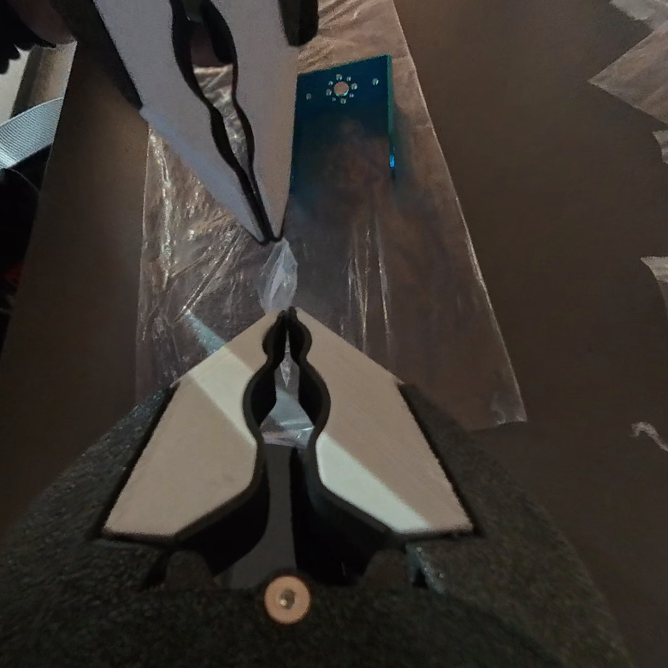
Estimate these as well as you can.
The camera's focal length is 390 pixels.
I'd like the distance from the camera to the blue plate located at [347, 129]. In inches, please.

9.0 in

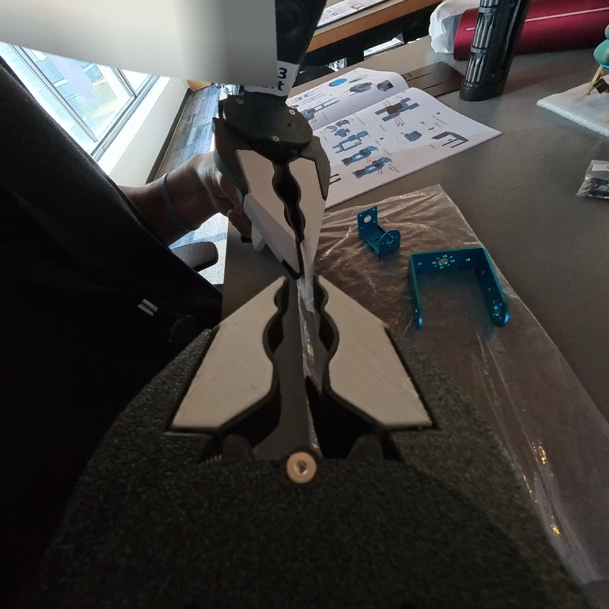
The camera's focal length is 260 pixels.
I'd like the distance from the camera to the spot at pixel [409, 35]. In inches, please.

35.0 in

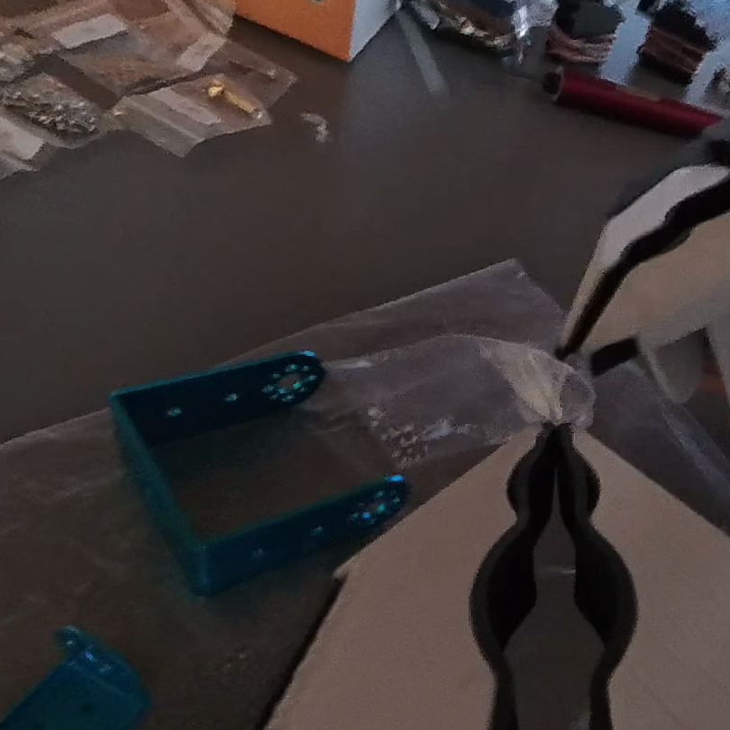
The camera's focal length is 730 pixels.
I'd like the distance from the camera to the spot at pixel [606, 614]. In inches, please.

3.7 in

